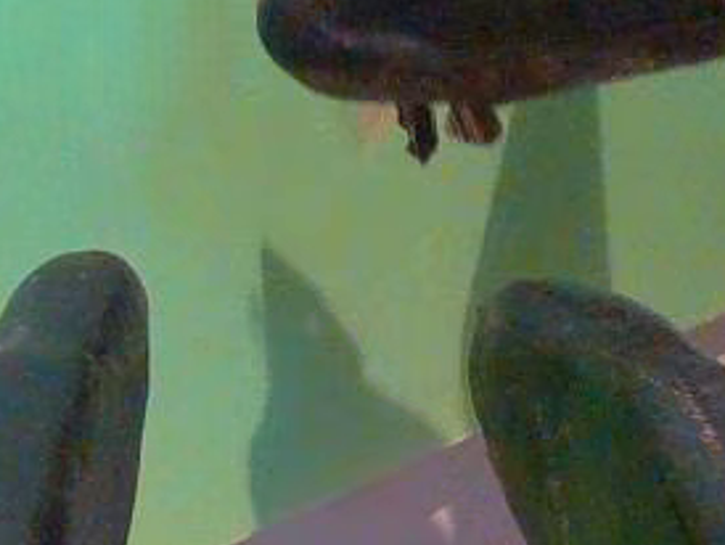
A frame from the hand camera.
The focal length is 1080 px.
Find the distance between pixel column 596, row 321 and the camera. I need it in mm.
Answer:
About 88 mm.
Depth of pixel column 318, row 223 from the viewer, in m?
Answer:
About 0.235 m.
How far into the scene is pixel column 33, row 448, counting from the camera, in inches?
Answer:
About 2.7 in.
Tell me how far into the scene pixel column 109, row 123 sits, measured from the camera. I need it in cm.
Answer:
About 18.9 cm.
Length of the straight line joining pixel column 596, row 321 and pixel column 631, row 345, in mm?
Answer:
About 5 mm.
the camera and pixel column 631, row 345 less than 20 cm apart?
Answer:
Yep.
